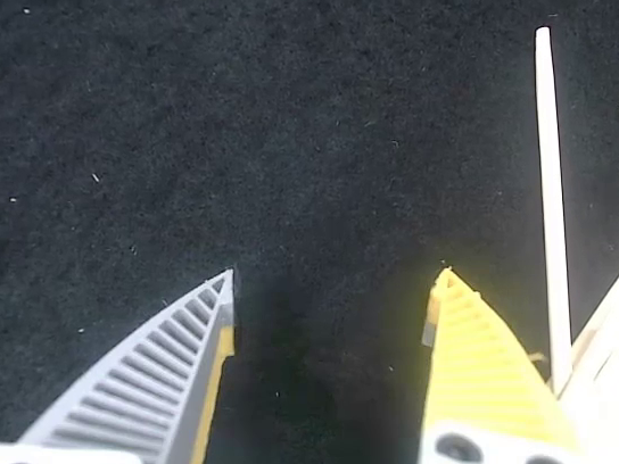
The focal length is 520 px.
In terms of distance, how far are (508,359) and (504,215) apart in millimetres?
81

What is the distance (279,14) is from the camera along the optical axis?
0.169m

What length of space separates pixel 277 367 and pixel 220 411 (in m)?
0.019

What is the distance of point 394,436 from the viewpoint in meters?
0.154

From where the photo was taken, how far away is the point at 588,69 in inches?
7.57

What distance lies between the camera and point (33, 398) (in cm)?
13.5

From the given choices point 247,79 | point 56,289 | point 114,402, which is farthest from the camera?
point 247,79

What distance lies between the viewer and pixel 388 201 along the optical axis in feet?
0.544

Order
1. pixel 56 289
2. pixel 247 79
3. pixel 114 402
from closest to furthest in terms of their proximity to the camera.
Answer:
pixel 114 402 < pixel 56 289 < pixel 247 79

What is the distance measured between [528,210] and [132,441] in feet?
0.479

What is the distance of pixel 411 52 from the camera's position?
177 millimetres

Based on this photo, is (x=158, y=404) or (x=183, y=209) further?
(x=183, y=209)

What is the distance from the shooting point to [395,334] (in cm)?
15.9

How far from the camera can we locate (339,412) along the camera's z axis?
152 millimetres

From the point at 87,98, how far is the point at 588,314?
0.173 metres

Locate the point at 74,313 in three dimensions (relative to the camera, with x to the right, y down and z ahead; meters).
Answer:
(-0.064, 0.022, 0.141)

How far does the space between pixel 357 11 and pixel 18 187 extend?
12.1 cm

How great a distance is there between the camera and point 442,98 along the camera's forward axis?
0.580ft

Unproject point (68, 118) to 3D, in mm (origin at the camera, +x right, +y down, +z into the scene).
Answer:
(-71, -33, 149)

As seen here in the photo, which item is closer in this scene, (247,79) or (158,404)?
(158,404)

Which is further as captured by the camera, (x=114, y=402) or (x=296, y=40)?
(x=296, y=40)

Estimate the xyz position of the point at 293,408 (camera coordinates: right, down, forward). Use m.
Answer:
(-0.005, 0.050, 0.150)

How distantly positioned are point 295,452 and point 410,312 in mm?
53
